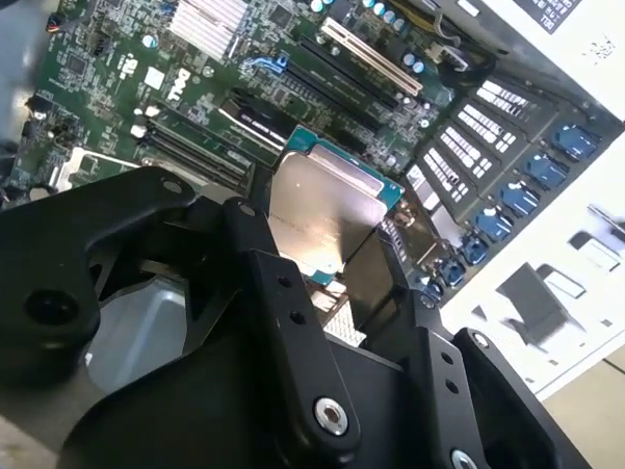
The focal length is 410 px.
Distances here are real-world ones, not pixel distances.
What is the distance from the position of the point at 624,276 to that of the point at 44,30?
60.5 cm

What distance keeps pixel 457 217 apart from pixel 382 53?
13.6cm

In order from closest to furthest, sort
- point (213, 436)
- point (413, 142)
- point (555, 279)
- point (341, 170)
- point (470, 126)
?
point (213, 436) < point (341, 170) < point (470, 126) < point (413, 142) < point (555, 279)

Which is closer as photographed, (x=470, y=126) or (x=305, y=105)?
(x=470, y=126)

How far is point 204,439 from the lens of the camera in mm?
59

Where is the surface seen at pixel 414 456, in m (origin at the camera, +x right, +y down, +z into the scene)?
(0.018, 0.039, 0.072)

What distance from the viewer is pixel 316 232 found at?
5.82 inches

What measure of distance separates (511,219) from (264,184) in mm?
167

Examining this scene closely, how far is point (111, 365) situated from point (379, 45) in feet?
1.056

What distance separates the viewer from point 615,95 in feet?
0.600

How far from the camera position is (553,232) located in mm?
215

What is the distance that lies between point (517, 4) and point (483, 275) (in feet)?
0.442

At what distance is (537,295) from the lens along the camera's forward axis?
33.0 centimetres

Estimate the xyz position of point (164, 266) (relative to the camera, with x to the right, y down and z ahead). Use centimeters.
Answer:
(-3.6, 0.8, 10.1)

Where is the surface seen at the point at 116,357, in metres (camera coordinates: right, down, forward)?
(-0.160, 0.100, 0.331)

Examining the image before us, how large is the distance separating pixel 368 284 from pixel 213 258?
2.28 inches

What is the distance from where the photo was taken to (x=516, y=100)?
10.35 inches

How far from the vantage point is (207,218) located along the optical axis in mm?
109

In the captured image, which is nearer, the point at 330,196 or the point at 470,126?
the point at 330,196

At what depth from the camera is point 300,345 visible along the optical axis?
72 millimetres

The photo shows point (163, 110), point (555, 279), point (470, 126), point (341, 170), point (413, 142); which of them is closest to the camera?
point (341, 170)

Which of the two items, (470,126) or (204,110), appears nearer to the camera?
(470,126)

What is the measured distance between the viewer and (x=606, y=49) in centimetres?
17.3
